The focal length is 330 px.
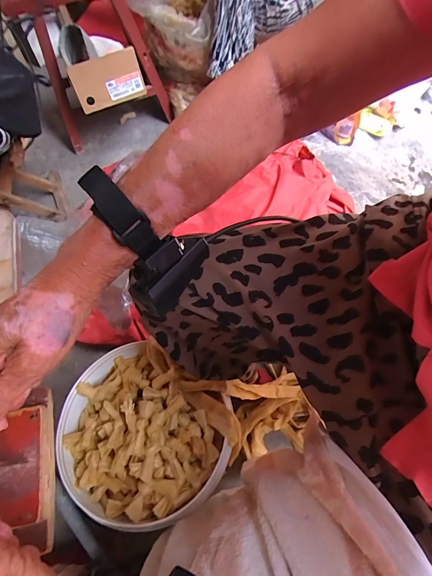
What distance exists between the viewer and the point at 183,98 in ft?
3.978

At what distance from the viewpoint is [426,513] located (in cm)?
26.8

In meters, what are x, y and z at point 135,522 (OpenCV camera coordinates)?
(-0.107, 0.313, 0.440)

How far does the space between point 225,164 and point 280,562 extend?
33.3 cm

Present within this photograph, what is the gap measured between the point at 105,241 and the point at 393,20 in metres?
0.220

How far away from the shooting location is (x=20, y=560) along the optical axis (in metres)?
0.160

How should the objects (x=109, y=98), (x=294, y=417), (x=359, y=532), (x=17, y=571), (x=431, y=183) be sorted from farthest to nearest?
(x=431, y=183), (x=109, y=98), (x=294, y=417), (x=359, y=532), (x=17, y=571)

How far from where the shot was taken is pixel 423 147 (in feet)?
4.141

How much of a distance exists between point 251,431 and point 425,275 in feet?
1.697

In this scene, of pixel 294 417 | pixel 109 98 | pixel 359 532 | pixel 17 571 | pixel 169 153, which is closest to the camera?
pixel 17 571

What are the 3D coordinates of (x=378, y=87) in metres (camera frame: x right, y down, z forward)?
(0.119, -0.147, 0.242)

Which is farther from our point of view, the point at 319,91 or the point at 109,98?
the point at 109,98

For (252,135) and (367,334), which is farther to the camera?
(367,334)

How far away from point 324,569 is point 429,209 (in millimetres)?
358

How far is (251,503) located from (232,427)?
0.424 ft

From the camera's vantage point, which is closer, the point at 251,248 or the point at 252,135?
the point at 252,135

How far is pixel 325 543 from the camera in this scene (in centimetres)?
27.8

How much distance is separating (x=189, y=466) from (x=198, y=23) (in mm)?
1176

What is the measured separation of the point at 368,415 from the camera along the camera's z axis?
1.013 ft

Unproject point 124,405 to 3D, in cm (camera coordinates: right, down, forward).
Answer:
(-13.3, 17.0, 47.7)

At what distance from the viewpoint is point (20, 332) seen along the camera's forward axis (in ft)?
0.676

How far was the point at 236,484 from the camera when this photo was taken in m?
0.652

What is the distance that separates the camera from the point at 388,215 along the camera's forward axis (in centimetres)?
35.7
